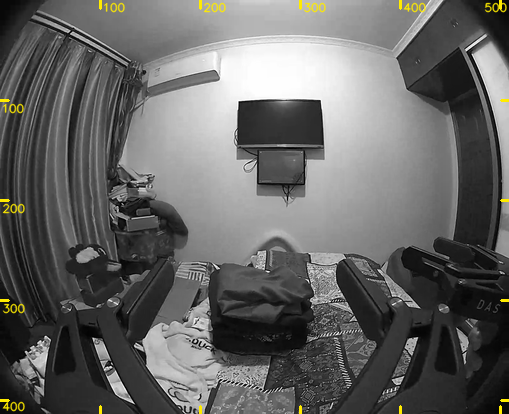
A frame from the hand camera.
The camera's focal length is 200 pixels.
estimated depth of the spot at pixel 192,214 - 5.7 ft
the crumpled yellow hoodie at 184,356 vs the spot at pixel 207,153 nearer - the crumpled yellow hoodie at 184,356
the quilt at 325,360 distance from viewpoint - 1.1 ft
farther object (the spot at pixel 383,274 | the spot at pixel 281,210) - the spot at pixel 281,210
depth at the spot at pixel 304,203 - 5.2 ft
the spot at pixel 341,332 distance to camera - 1.5 ft
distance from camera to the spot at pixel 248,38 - 4.6 ft
